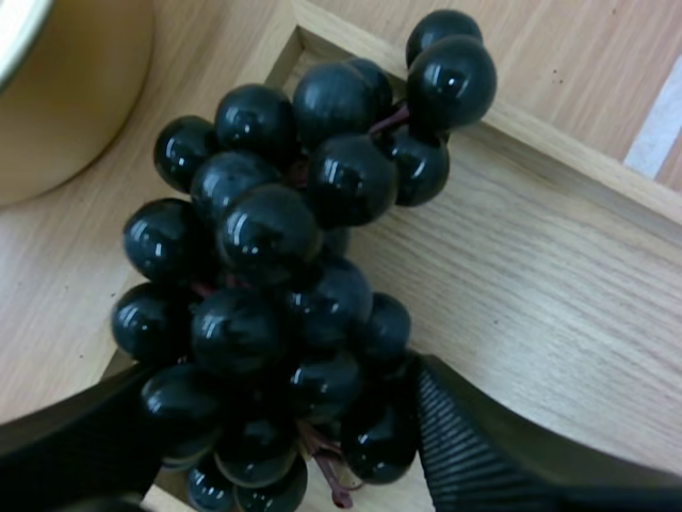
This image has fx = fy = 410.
Determine whether the surface at [35, 108] is positioned at a distance of less than 5 cm from the camera.
A. No B. Yes
A
Does the surface at [491, 170] appear closer to the camera than the surface at [412, 361] in this picture?
A. Yes B. No
B
Please determine how far apart the surface at [552, 99] and the surface at [646, 202] are.
A. 3.2 cm B. 7.6 cm C. 5.0 cm
C
Along the viewing direction, how far away is the surface at [552, 99]?
A. 9.1 cm B. 36.7 cm C. 23.1 cm D. 14.5 cm
D
Say whether the surface at [646, 202] sits closer to the lens than the surface at [404, 30] does.
A. No B. Yes
B
How far does the surface at [636, 457] lie from the point of view of this shot?
A. 13.2 cm B. 18.7 cm C. 26.4 cm
A
How far does the surface at [35, 108] sit from the surface at [404, 30]?
A. 8.2 cm B. 11.9 cm
B
